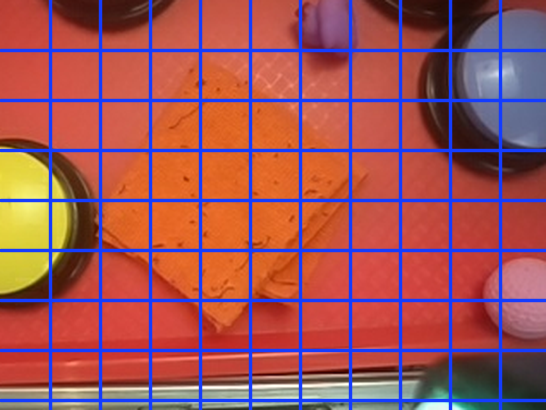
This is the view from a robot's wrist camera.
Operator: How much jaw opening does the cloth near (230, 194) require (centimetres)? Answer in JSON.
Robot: {"result_cm": 10.9}
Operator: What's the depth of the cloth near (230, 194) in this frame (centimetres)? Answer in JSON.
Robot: {"result_cm": 28.8}
